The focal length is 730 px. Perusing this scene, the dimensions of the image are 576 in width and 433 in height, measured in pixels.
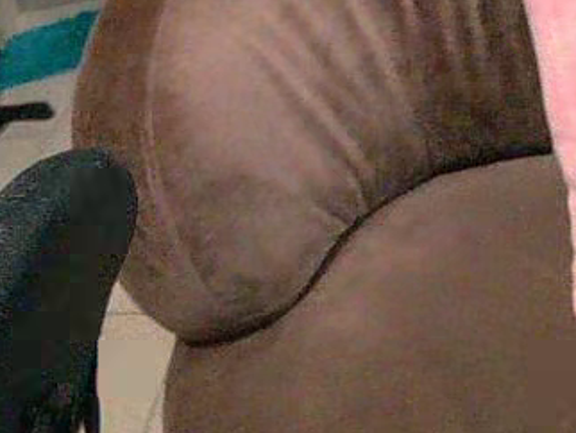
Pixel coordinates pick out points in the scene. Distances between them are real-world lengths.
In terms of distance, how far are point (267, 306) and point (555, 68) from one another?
0.315m

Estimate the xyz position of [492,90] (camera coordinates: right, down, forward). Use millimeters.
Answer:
(200, -123, 695)

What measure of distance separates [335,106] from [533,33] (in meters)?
0.188

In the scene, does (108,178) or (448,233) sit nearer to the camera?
(108,178)

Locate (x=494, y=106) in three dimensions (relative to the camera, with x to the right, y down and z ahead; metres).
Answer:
(0.204, -0.108, 0.704)

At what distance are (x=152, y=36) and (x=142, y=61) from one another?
2.4 centimetres

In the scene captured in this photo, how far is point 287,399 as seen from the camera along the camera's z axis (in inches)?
23.56

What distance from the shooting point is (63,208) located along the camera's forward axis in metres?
0.078

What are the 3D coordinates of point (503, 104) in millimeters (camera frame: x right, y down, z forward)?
(213, -110, 703)

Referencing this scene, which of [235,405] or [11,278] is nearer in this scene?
[11,278]

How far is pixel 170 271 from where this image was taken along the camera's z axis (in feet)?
1.961

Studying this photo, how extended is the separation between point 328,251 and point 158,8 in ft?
0.902

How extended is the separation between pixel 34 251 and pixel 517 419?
0.499 m

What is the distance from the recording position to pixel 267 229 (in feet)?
2.072

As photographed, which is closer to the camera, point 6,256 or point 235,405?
point 6,256

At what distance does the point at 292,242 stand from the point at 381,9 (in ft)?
0.756

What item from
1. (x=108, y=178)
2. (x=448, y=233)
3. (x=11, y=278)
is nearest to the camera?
(x=11, y=278)

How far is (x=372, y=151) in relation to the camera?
70.8 centimetres

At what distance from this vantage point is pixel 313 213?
67.7 centimetres

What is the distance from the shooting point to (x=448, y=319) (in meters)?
0.601

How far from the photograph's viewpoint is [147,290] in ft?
2.011

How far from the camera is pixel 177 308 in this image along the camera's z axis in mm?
623

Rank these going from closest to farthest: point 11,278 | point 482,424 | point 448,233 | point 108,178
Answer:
1. point 11,278
2. point 108,178
3. point 482,424
4. point 448,233
